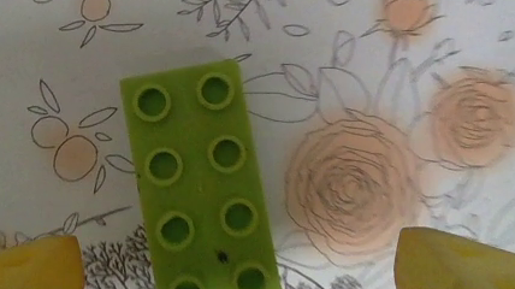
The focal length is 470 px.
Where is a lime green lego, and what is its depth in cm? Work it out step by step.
Position in the image: (214, 264)
Edges: (141, 201), (259, 179)
Size in the image = √((259 - 141)² + (201 - 179)²) = 120 px
Actual size ≈ 3.0 cm
Depth = focal length · actual size / size in the image = 470 · 3.0 / 120 = 11.8 cm
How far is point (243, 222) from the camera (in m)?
0.119
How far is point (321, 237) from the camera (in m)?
0.131
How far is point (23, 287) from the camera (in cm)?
7.1
